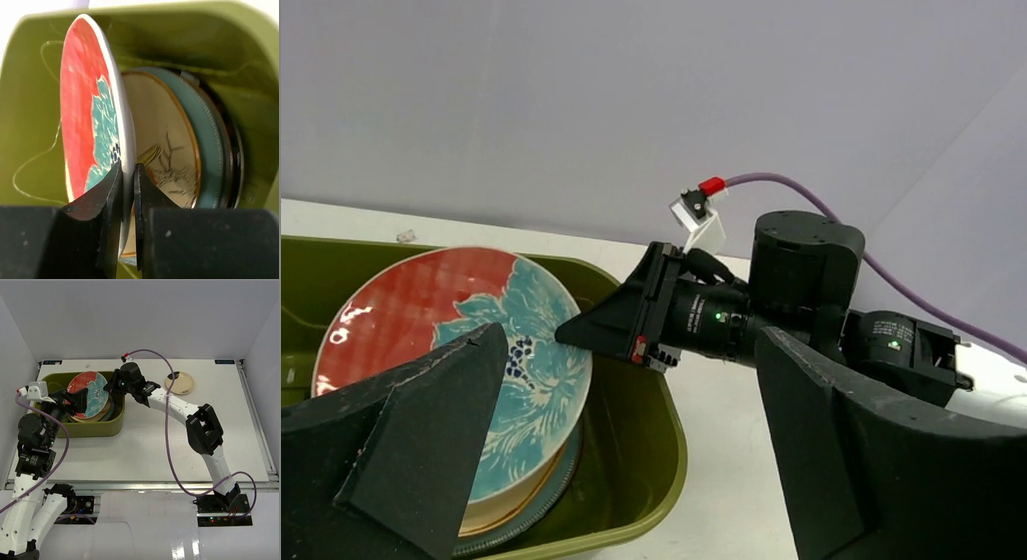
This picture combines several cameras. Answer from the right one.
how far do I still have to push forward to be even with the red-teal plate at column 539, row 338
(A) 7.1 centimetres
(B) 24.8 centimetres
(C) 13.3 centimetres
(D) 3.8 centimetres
(C)

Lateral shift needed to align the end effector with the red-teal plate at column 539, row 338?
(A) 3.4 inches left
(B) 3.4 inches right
(A)

